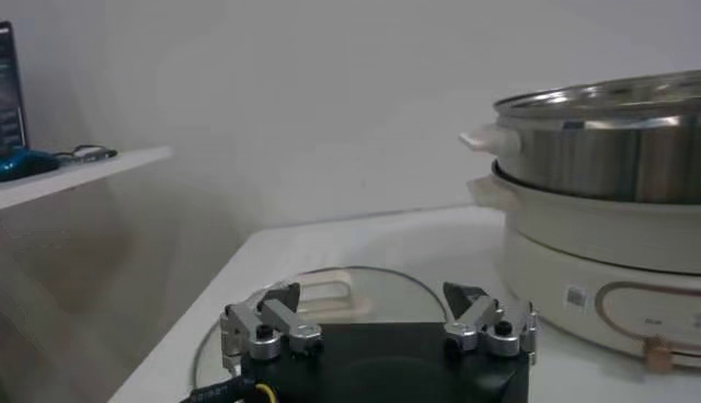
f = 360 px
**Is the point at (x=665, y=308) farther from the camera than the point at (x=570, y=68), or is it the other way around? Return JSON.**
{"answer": "point at (x=570, y=68)"}

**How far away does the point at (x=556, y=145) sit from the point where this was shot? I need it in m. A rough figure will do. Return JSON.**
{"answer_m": 0.30}

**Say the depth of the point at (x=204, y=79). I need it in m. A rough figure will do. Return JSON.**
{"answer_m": 0.70}

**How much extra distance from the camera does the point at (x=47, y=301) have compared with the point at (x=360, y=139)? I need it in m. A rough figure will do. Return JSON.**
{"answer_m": 0.18}

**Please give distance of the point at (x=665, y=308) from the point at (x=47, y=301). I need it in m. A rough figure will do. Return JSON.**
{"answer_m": 1.19}

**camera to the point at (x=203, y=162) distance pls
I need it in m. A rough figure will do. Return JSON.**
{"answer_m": 0.75}

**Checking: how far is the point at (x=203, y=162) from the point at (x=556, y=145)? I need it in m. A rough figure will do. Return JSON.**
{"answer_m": 0.67}

